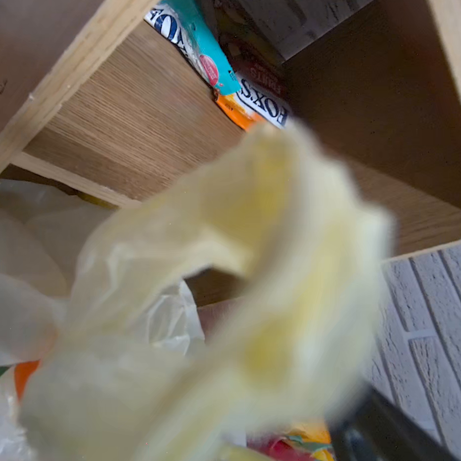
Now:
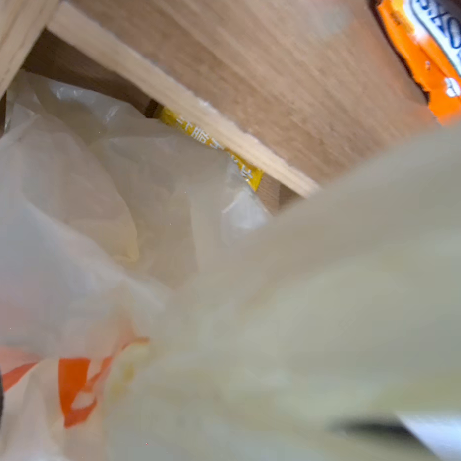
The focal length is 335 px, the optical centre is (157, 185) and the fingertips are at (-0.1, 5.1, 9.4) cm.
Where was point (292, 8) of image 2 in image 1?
[155, 117]
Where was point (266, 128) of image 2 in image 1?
[146, 194]
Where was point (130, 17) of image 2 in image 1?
[57, 151]
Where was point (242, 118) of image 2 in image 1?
[129, 191]
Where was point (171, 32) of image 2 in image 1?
[81, 153]
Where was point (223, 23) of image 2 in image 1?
[111, 138]
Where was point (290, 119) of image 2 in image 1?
[162, 185]
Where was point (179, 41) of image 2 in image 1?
[86, 156]
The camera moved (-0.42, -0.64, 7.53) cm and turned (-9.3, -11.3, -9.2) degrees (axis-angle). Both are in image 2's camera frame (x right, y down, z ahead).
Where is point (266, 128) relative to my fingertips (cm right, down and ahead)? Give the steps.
Same point in image 1: (146, 194)
Lens distortion: small
With the camera's turn undone = (146, 194) rotated by (9.3, 11.3, 9.2) degrees = (216, 143)
Disparity in x = 216 − 266 = -50 px
Pixels from centre = 216 − 157 = 59 px
Depth = (focal length × move right − pixels from centre × move ahead) / disparity = (335 × (-0.42) − 59 × 7.53) / (-50) = (-140.7 − 444.27) / (-50) = -584.97 / (-50) = 11.7 cm
Right of the camera = (x − centre x) × depth / focal length = (266 − 157) × 11.7 / 335 = 3.8 cm
Down from the camera = (y − centre y) × depth / focal length = (128 − 185) × 11.7 / 335 = -2.0 cm
From the fingertips = (right, down, depth) − fingertips = (3.8, -2.0, 11.7) − (-0.1, 5.1, 9.4) = (3.9, -7.1, 2.3) cm
Would closing now pinch that exact spot? no
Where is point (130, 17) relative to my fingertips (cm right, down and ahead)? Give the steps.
Same point in image 1: (57, 151)
Lens distortion: small, but non-square pixels can throw off triangulation
Estimated depth ≈ 8.6 cm
Right of the camera ≈ -0.7 cm
Down from the camera ≈ -4.1 cm
From the fingertips = (right, down, depth) − fingertips = (-0.7, -4.1, 8.6) − (-0.1, 5.1, 9.4) = (-0.6, -9.2, -0.8) cm
Would closing now pinch that exact spot? no
